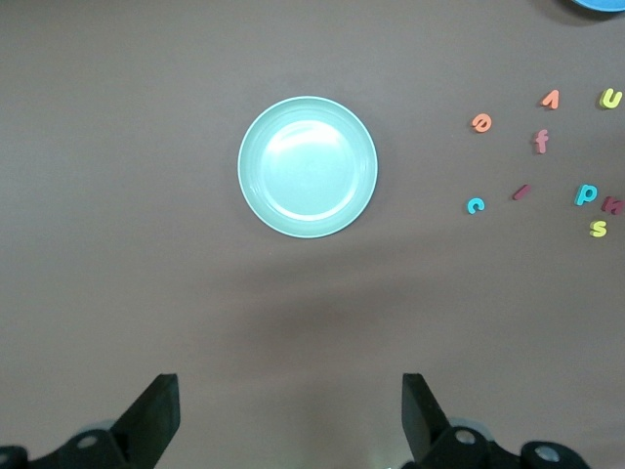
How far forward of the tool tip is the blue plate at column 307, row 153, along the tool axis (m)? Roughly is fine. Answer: 0.40 m
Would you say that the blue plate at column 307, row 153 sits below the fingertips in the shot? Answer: No
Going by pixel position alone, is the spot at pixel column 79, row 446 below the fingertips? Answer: Yes
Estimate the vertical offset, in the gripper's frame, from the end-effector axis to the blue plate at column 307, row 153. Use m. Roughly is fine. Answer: Up by 0.15 m
